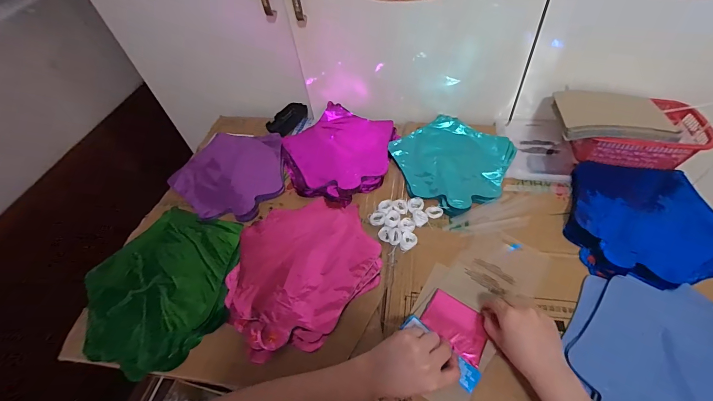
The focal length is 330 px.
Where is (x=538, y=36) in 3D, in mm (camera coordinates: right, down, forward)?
(331, -296, 589)

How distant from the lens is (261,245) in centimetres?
57.0

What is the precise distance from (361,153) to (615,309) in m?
0.490

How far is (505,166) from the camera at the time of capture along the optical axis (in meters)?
0.627

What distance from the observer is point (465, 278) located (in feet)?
1.637

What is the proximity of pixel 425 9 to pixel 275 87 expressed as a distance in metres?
0.715

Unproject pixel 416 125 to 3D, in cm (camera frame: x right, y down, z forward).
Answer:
(13.7, -16.9, 74.1)

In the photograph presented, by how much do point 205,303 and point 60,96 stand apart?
66.5 centimetres

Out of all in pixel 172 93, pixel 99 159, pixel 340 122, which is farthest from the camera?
pixel 172 93

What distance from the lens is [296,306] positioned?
1.588 ft

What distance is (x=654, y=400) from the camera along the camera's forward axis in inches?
15.07

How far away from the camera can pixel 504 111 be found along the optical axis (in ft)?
2.355

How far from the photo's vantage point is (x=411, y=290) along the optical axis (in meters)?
0.498

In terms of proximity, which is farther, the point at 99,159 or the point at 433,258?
the point at 99,159

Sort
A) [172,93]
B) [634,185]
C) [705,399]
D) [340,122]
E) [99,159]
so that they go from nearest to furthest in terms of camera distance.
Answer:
[705,399]
[634,185]
[340,122]
[99,159]
[172,93]

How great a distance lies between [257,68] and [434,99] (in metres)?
0.700

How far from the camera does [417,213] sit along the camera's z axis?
572 millimetres

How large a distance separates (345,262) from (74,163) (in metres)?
0.747

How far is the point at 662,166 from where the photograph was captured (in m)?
0.581

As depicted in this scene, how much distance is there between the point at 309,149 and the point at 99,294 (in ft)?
1.437

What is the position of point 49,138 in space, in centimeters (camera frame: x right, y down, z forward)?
(-66.4, -13.3, 74.4)

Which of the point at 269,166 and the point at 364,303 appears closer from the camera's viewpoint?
the point at 364,303
